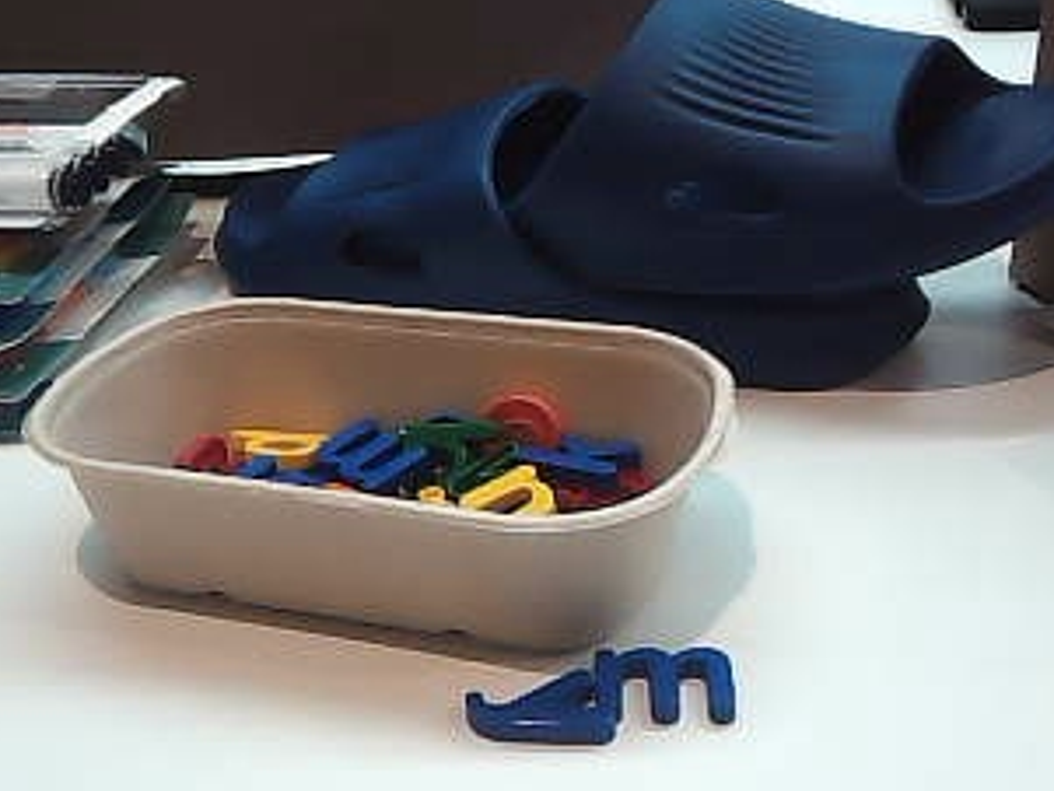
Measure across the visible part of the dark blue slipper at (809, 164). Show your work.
True span ~ 9.7 cm
Edges: (774, 296), (849, 22)
Span in the image = sqrt((849 - 774)**2 + (296 - 22)**2) = 284 px
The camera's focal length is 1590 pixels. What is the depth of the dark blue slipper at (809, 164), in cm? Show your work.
Depth = focal length * true span / span in the image = 1590 * 9.7 / 284 = 54.3 cm
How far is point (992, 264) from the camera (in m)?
0.61
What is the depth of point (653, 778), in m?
0.36
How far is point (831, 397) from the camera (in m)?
0.52
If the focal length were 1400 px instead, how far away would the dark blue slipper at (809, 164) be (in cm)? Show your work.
Depth = focal length * true span / span in the image = 1400 * 9.7 / 284 = 47.8 cm
